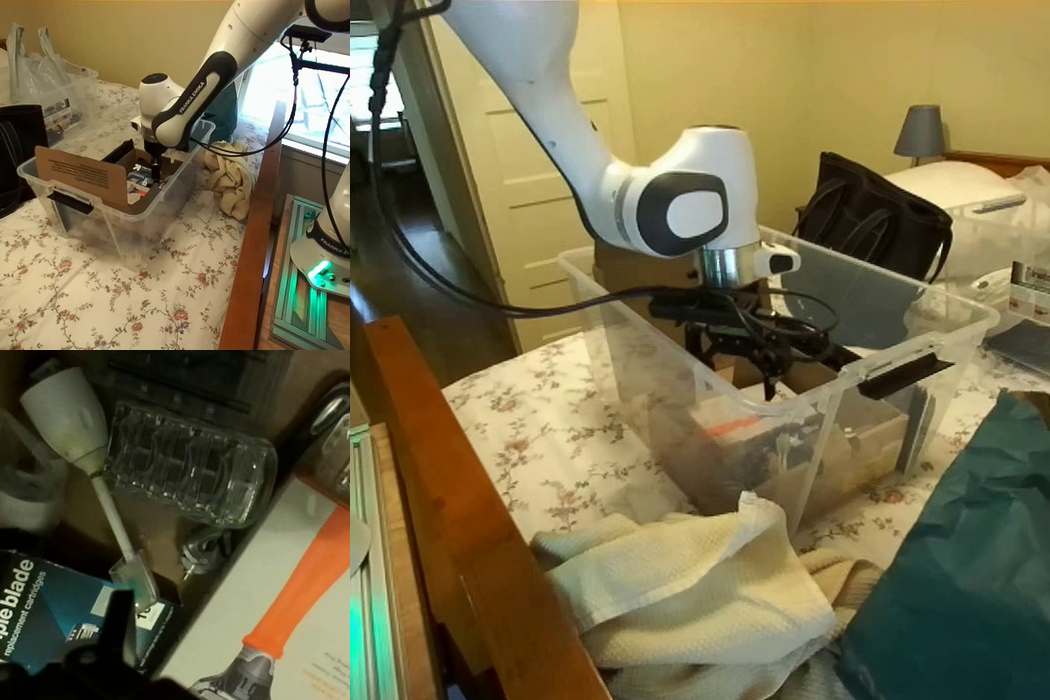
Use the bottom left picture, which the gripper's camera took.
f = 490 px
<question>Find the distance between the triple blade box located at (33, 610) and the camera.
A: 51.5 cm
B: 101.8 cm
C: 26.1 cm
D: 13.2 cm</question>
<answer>C: 26.1 cm</answer>
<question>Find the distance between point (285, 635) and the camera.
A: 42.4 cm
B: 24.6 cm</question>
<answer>B: 24.6 cm</answer>
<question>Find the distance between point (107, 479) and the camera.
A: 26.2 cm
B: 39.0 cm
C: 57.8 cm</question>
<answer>A: 26.2 cm</answer>
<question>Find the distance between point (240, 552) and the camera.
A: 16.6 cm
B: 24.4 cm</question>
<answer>B: 24.4 cm</answer>
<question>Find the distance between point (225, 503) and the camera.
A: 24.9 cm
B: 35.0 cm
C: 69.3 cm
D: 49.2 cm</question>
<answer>A: 24.9 cm</answer>
